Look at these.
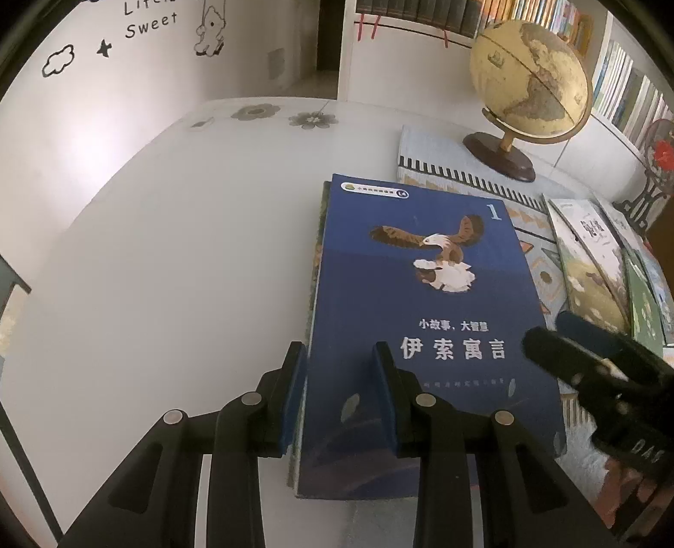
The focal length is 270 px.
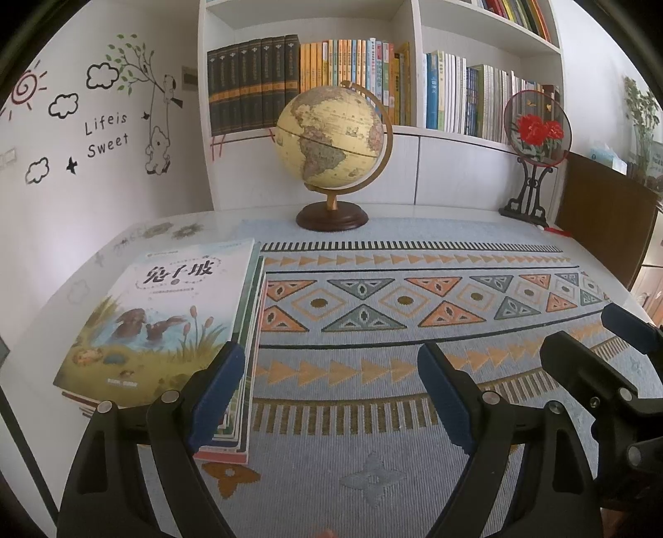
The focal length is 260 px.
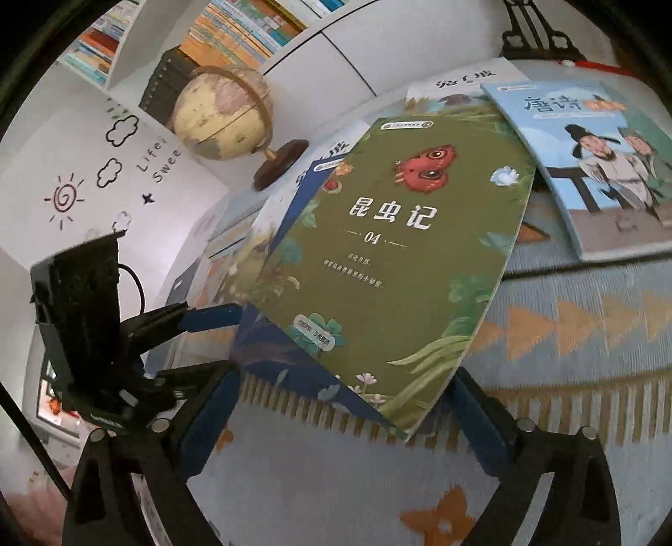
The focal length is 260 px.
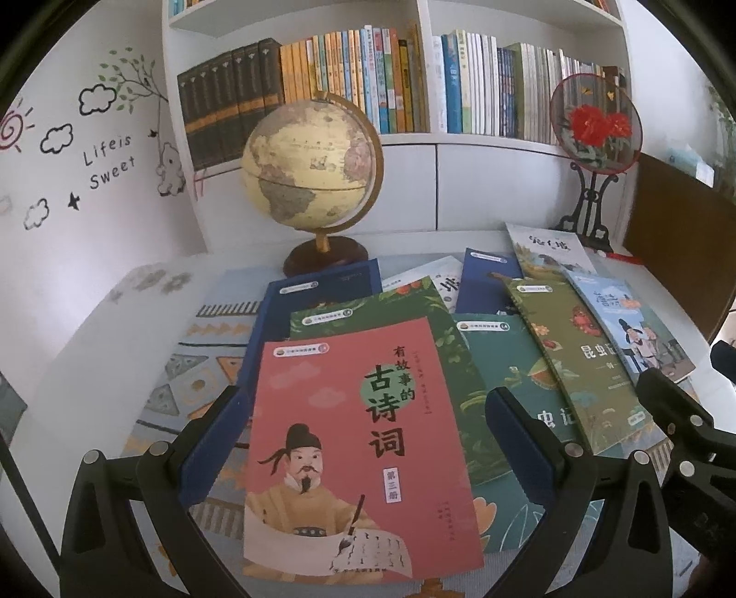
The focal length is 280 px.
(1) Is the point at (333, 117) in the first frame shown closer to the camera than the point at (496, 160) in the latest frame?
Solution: Yep.
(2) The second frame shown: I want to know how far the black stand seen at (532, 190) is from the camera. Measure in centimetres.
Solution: 48.9cm.
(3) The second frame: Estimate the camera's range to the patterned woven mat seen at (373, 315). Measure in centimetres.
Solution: 27.1cm.
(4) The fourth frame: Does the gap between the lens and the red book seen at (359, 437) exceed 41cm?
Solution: Nope.
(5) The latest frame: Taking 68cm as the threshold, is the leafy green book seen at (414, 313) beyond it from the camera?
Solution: Nope.
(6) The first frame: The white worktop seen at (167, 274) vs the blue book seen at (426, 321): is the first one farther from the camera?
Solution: Yep.
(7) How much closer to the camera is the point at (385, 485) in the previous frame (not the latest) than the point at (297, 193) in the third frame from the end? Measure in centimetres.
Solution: 47.1cm.
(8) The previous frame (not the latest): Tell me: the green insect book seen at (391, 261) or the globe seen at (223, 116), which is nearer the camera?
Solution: The green insect book.
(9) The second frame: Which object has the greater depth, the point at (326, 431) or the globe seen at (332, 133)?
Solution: The globe seen at (332, 133).
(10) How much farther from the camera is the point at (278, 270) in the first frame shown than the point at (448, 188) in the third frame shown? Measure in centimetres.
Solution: 5.9cm.
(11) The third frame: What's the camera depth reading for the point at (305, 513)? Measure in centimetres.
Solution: 11.9cm.
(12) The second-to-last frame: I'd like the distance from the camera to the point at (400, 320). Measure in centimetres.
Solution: 12.6cm.
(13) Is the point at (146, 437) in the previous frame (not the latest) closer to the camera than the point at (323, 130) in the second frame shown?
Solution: Yep.
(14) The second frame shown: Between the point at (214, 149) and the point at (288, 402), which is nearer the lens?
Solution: The point at (288, 402).
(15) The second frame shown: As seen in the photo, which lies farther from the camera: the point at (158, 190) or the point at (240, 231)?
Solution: The point at (158, 190).
